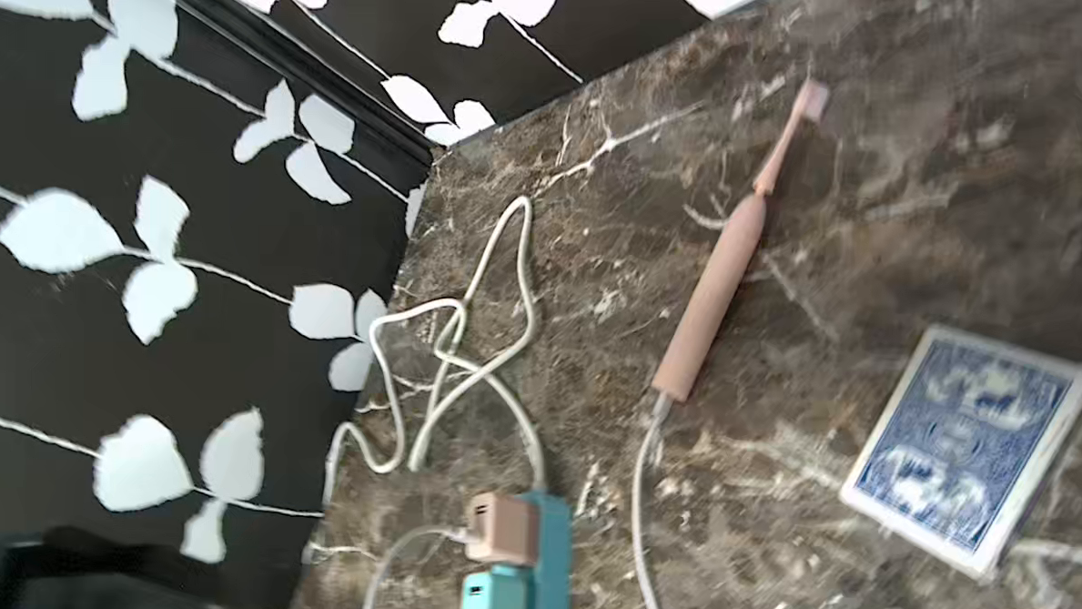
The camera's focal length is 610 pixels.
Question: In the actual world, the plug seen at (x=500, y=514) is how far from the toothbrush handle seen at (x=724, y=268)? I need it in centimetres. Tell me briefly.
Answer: About 21.4 centimetres, straight-line.

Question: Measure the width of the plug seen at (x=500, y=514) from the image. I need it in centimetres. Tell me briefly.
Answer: Close to 5.0 centimetres.

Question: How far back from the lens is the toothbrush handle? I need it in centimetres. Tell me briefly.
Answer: 40.6 centimetres, roughly.

